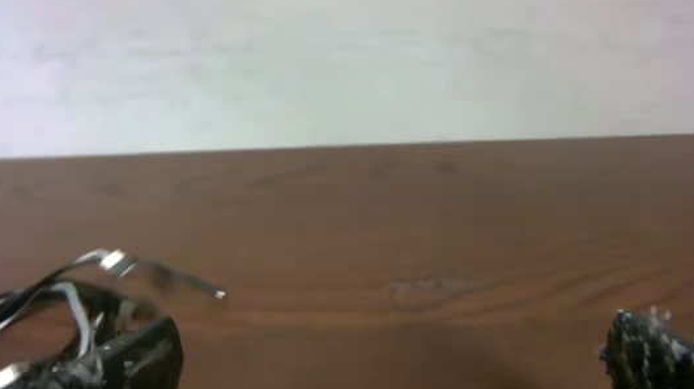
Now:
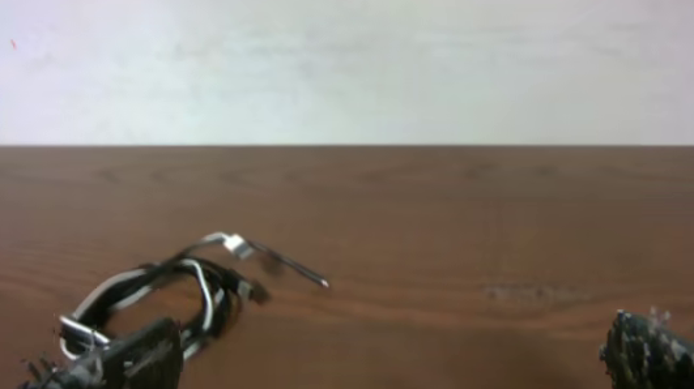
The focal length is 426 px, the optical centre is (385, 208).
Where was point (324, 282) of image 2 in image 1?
[220, 293]
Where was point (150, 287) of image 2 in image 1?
[12, 319]
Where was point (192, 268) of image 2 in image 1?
[63, 293]
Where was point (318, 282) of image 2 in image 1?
[212, 294]
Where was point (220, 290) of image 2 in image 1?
[100, 313]
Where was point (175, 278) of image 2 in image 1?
[42, 306]
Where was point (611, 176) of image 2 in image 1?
[500, 171]
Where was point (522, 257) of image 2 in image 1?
[421, 251]
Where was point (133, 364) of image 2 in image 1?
on the gripper
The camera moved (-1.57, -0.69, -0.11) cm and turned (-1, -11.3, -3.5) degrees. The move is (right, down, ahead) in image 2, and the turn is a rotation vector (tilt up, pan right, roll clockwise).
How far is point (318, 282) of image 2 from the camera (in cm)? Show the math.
Same point in image 1: (212, 294)
Lens distortion: small
Corrected for the turn = (212, 294) rotated by (1, 11.3, 3.5) degrees = (300, 274)
Disparity in x = 300 − 318 = -18 px
Pixels from centre = 300 − 385 = -85 px
Depth = (focal length × move right − pixels from centre × move ahead) ÷ disparity = (426 × (-1.57) − (-85) × (-0.11)) ÷ (-18) = (-668.82 − 9.35) ÷ (-18) = -678.17 ÷ (-18) = 37.7 cm
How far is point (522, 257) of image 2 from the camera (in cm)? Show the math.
Same point in image 1: (421, 251)
Lens distortion: small
Corrected for the turn = (421, 251) rotated by (1, 11.3, 3.5) degrees = (505, 250)
Disparity in x = 505 − 522 = -17 px
Pixels from centre = 505 − 385 = 120 px
Depth = (focal length × move right − pixels from centre × move ahead) ÷ disparity = (426 × (-1.57) − 120 × (-0.11)) ÷ (-17) = (-668.82 − (-13.2)) ÷ (-17) = -655.62 ÷ (-17) = 38.6 cm
